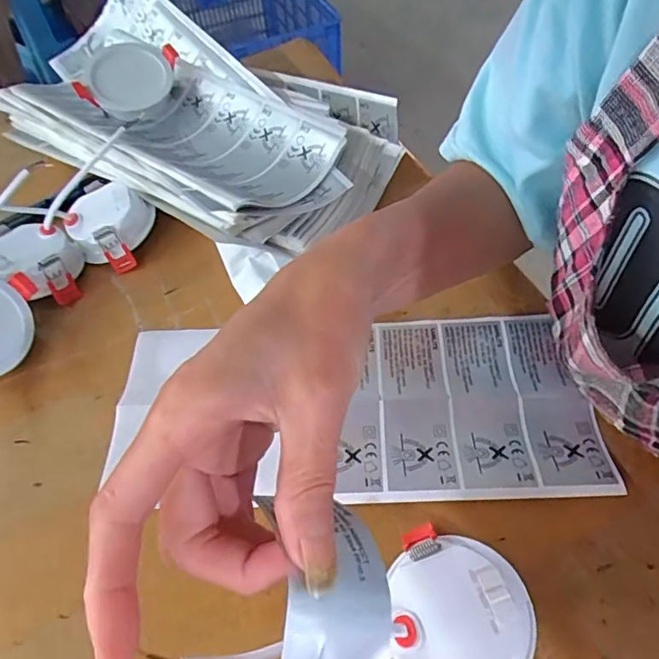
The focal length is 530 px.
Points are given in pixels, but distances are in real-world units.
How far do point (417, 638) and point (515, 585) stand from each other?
54 millimetres

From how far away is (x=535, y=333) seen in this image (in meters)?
0.354

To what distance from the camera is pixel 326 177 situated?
0.409 meters

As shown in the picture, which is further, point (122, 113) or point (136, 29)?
point (136, 29)

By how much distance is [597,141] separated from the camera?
0.706 ft

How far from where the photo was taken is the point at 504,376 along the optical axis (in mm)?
339

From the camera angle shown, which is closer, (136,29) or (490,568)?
(490,568)

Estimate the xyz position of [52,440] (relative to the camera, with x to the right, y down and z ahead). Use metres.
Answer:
(-0.175, 0.070, 0.334)

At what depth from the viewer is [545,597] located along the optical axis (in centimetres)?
26.5

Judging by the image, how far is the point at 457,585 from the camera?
244mm

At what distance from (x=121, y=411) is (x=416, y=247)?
213 mm

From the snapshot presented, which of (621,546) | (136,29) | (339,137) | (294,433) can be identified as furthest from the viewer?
(136,29)

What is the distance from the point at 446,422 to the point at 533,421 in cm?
5.2

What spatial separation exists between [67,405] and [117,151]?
205mm

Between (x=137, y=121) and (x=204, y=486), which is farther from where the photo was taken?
(x=137, y=121)

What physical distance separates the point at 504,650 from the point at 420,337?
0.187 meters

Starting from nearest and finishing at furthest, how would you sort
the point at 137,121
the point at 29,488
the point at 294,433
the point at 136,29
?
the point at 294,433 → the point at 29,488 → the point at 137,121 → the point at 136,29

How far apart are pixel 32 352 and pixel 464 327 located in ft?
0.987

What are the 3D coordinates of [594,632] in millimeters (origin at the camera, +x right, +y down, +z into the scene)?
(128, 147, 256)

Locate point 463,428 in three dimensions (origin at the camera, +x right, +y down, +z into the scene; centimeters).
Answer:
(8.1, 6.0, 32.0)

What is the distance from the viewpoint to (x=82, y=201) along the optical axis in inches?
17.11

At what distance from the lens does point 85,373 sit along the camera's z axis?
0.361 meters

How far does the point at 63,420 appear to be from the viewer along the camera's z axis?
13.42 inches
